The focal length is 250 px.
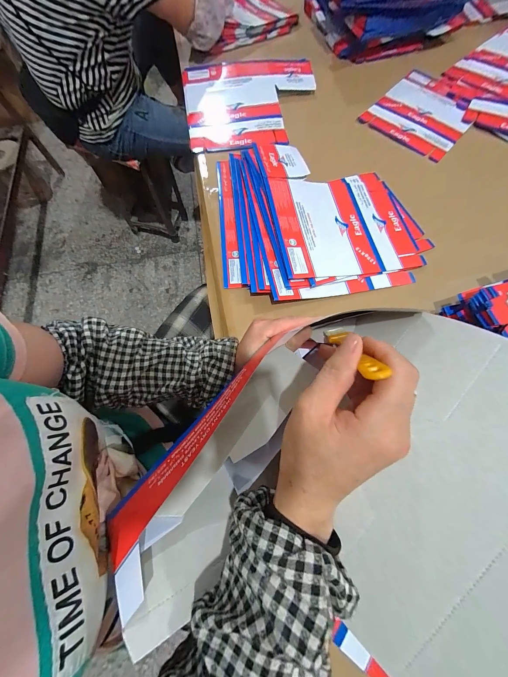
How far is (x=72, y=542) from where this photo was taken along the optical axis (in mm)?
165

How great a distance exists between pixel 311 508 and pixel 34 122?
9.416ft

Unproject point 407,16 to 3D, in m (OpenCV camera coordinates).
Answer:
(0.431, -0.903, 0.710)

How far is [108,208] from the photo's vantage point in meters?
1.519

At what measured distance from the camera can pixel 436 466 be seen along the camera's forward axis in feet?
0.581

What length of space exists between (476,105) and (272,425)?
99.8cm

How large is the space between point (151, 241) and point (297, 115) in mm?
1019

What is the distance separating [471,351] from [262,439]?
171mm

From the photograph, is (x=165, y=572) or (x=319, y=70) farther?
(x=319, y=70)

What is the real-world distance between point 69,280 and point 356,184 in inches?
57.43

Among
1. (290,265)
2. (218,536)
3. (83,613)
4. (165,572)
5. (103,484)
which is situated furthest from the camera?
(290,265)

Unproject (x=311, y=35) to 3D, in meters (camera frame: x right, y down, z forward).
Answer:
(0.180, -0.941, 0.788)

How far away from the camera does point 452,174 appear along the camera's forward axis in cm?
59.6

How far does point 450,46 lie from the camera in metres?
0.743

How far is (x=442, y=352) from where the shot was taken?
7.64 inches

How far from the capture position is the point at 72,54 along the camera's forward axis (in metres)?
0.642

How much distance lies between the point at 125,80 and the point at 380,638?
1.223m

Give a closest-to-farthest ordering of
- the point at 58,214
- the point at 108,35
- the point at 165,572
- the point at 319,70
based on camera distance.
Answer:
the point at 165,572 < the point at 108,35 < the point at 319,70 < the point at 58,214

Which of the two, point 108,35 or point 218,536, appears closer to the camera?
point 218,536

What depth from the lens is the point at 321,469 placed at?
0.490 feet

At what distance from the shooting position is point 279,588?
14.0 centimetres

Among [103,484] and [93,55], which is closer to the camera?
[103,484]

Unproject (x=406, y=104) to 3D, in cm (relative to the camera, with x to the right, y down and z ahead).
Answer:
(40.8, -62.7, 67.8)
